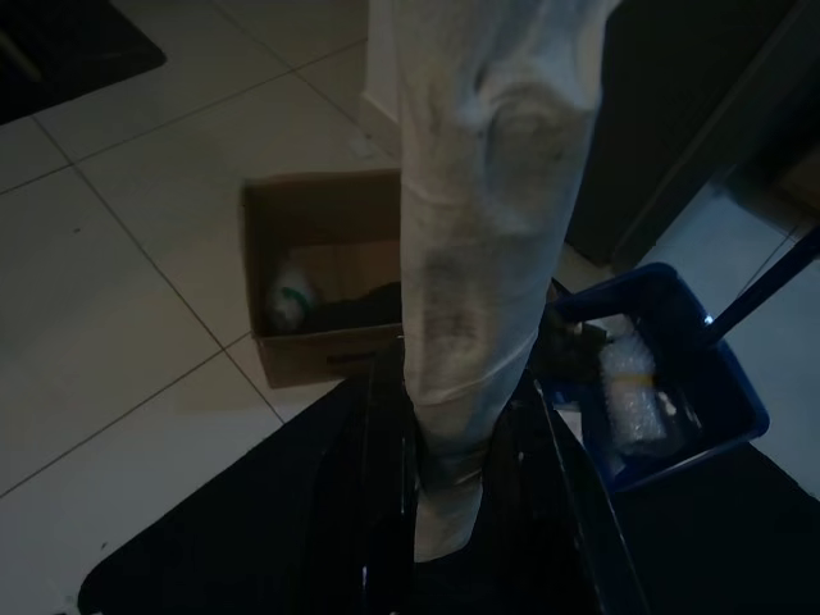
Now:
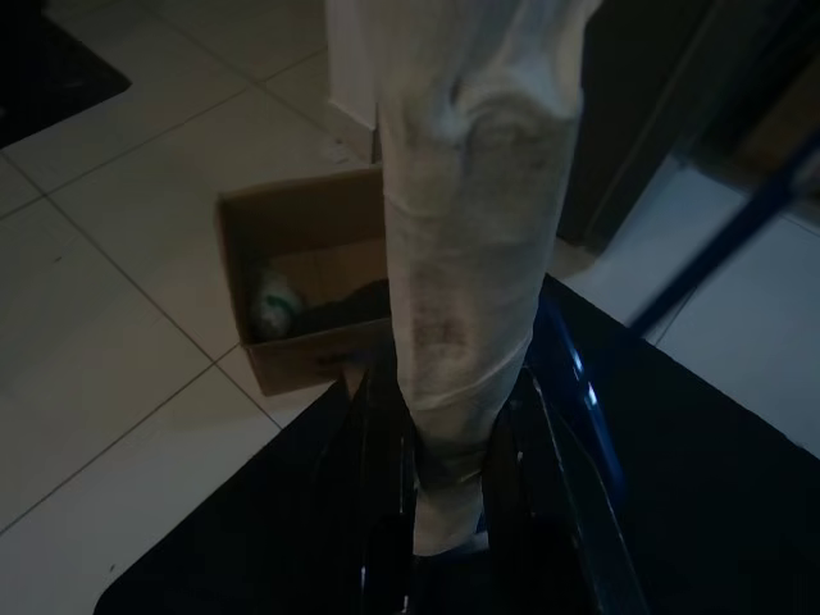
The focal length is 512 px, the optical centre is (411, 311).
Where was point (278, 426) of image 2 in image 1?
[281, 419]
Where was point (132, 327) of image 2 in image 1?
[145, 305]
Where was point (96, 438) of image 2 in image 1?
[99, 414]
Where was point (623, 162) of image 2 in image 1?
[658, 186]
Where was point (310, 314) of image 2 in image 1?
[324, 310]
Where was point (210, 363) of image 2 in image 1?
[220, 349]
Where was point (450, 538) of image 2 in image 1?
on the gripper
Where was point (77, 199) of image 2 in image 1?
[103, 171]
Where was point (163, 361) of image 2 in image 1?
[173, 343]
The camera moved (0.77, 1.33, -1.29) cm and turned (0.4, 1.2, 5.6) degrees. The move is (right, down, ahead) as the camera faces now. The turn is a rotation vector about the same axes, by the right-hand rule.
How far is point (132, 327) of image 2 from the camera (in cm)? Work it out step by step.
Same point in image 1: (145, 305)
Lens distortion: small
Corrected for the turn = (145, 305) rotated by (-0.4, -1.2, -5.6) degrees = (132, 335)
Parallax in y = 335 - 327 = 8 px, too small to triangulate
Estimated depth ~ 83.7 cm
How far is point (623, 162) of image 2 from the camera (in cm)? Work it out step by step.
Same point in image 1: (658, 186)
Lens distortion: small
Corrected for the turn = (658, 186) rotated by (-0.4, -1.2, -5.6) degrees = (632, 168)
Parallax in x = 632 - 623 = 9 px, too small to triangulate
Estimated depth ~ 78.7 cm
